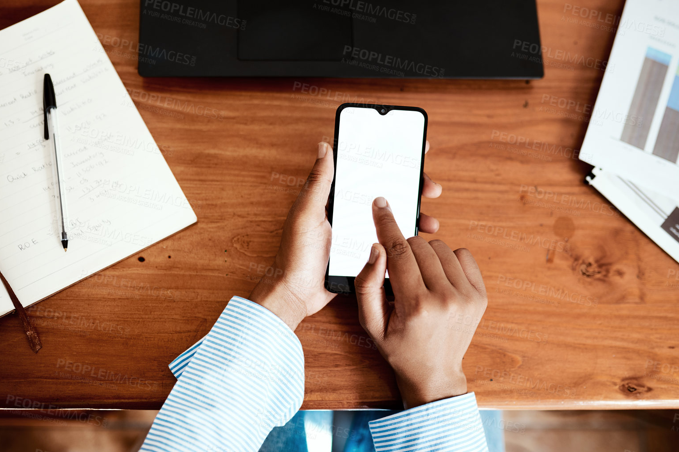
line length the black ballpoint pen at (56, 149) to the smartphone at (368, 177):
9.9 inches
the smartphone depth from viewpoint:
15.7 inches
depth to the point at (563, 134):
17.6 inches
distance the point at (177, 289) to the point at (379, 125):
8.3 inches
the black ballpoint pen camera distance:
15.5 inches
depth reading for the point at (177, 289):
15.6 inches
estimated depth of the point at (379, 125):
15.8 inches
the point at (579, 302)–the point at (563, 134) distance:
5.9 inches
